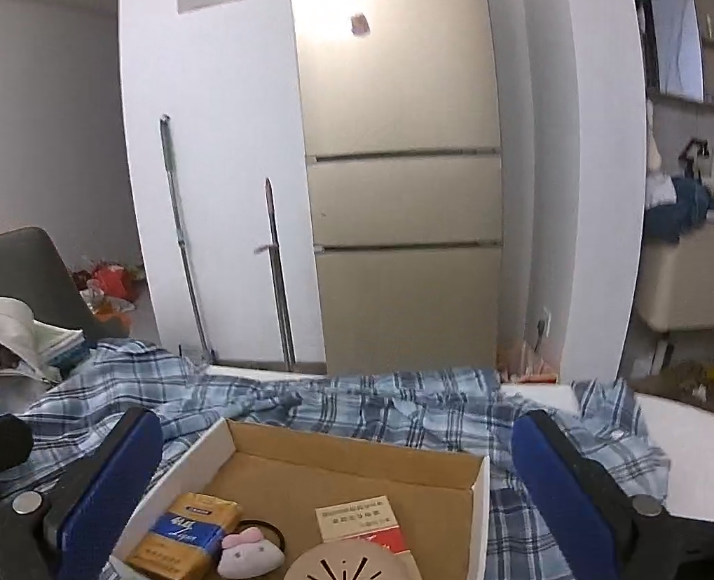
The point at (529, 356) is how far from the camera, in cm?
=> 148.8 centimeters
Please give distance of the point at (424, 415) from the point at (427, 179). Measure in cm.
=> 78.9 centimeters
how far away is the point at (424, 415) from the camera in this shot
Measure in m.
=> 0.427 meters
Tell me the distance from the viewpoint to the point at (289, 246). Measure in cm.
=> 171.7 centimeters
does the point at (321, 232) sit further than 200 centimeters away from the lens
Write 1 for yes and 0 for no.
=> 0
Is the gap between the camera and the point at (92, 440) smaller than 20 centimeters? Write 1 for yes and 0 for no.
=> 0
